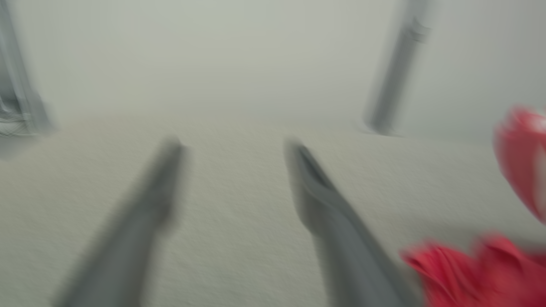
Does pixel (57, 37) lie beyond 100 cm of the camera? no
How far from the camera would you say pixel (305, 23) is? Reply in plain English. Pixel (305, 23) sits 62 cm from the camera.
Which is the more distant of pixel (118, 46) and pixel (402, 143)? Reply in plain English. Comparing how far pixel (118, 46) and pixel (402, 143) are from the camera, the farther is pixel (118, 46).
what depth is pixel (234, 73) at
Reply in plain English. From the lens, pixel (234, 73) is about 69 cm away.
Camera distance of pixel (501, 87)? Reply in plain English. From the look of it, pixel (501, 87) is 68 cm from the camera.
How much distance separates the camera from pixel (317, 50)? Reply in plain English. The distance from the camera to pixel (317, 50) comes out to 65 cm.
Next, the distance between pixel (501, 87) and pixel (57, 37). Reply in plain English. In the real scene, pixel (501, 87) and pixel (57, 37) are separated by 116 cm, point to point.
